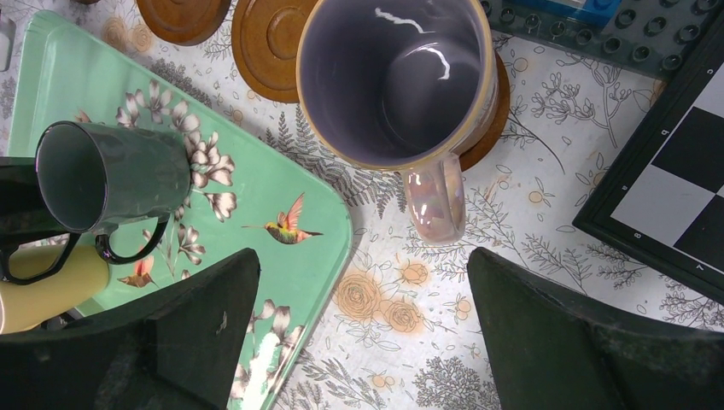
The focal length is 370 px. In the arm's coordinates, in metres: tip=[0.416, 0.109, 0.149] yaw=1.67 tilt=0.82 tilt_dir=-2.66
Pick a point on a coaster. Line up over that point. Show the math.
Coaster: at (182, 20)
Where the gripper would land: (436, 210)
Error right in the image ≈ -0.235 m
Error up in the image ≈ 0.166 m
Image right, in the arm's axes = (cos(yaw), sin(yaw)) = (cos(1.67), sin(1.67)) = (-0.099, 0.995)
Image up, in the arm's axes = (-sin(yaw), cos(yaw)) = (-0.995, -0.099)
Move = error right × image right + error up × image up = -0.235 × (-0.099, 0.995) + 0.166 × (-0.995, -0.099) = (-0.142, -0.250) m
Goal = tip + move = (0.416, 0.109) + (-0.142, -0.250) = (0.274, -0.141) m
Length of the move = √((-0.142)² + (-0.250)²) = 0.288 m
Lined up before moving (within 0.02 m)? 0.288 ≥ 0.02, so no
